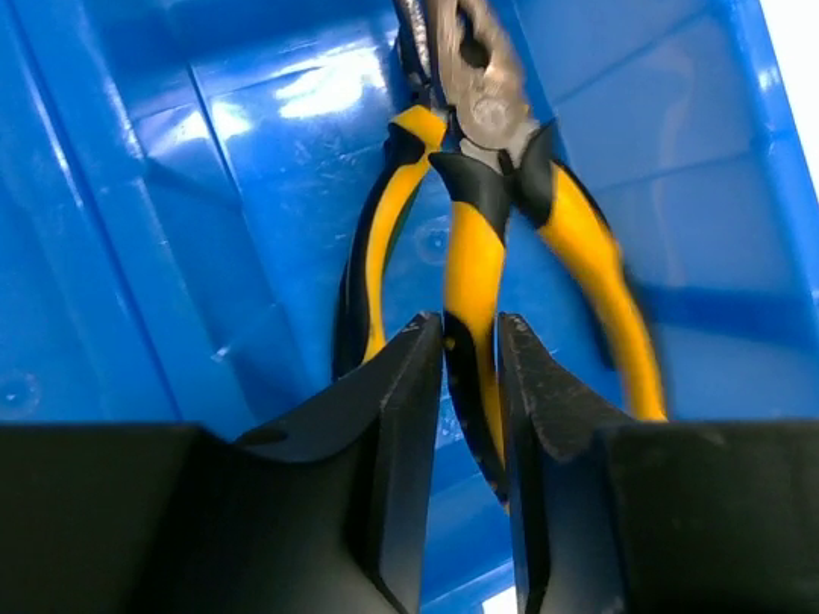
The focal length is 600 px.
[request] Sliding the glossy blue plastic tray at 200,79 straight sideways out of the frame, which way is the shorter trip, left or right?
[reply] Left
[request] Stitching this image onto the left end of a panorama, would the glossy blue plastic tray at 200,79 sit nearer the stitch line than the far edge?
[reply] No
